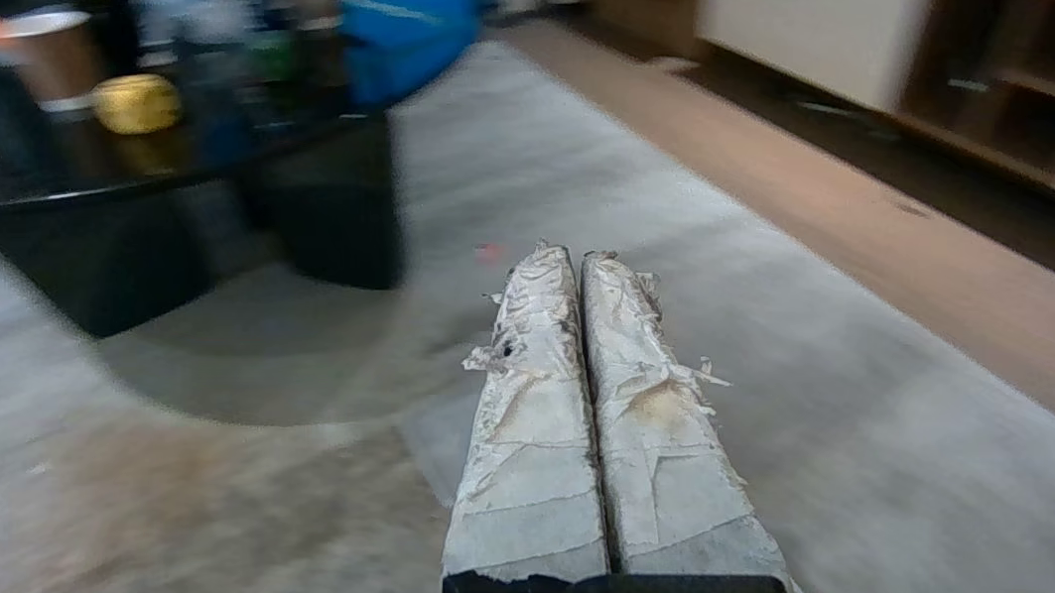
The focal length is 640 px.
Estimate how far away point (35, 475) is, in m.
0.904
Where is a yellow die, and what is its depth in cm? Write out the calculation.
Pixel: (136, 100)
Edges: (133, 76), (141, 133)
Size in the image = sqrt((141 - 133)**2 + (133 - 76)**2) = 58 px
Real size ~ 6.1 cm
Distance from the camera = focal length * real size / size in the image = 640 * 6.1 / 58 = 67.3 cm
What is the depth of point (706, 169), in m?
1.428
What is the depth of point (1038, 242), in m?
1.162
